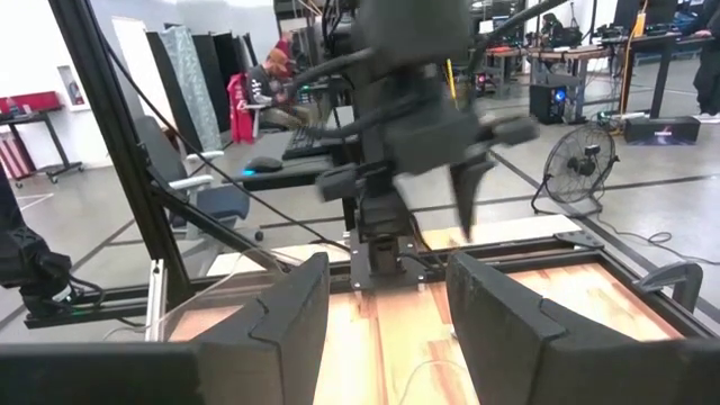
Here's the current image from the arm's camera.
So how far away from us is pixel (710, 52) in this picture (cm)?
341.4 cm
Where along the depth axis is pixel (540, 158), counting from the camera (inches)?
141.6 in
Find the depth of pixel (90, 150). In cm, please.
500.3 cm
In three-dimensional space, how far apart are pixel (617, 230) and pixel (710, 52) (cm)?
257.5 cm
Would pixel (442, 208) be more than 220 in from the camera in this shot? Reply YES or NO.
NO
